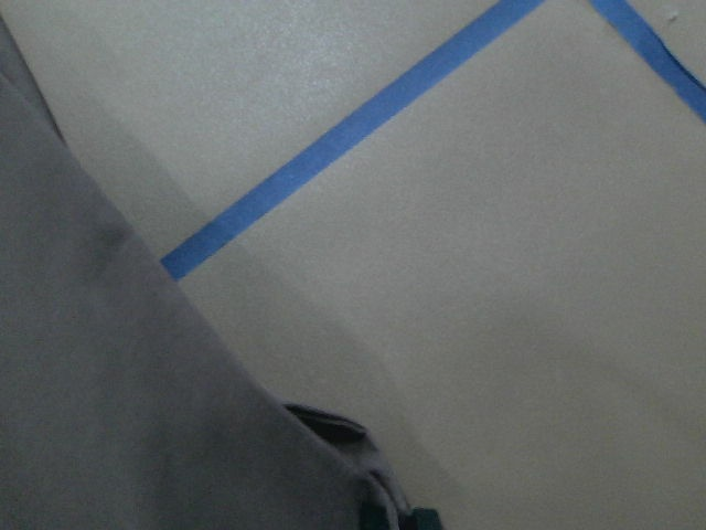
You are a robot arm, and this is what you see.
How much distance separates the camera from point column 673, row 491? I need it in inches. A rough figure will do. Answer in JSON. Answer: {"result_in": 6}
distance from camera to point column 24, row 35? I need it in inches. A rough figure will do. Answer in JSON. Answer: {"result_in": 8}
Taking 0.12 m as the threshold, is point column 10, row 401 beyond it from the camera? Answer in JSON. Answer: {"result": true}
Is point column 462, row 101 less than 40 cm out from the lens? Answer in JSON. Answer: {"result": true}
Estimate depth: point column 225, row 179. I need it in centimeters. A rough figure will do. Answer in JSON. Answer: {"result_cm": 18}
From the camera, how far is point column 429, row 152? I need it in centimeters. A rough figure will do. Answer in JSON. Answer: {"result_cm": 18}
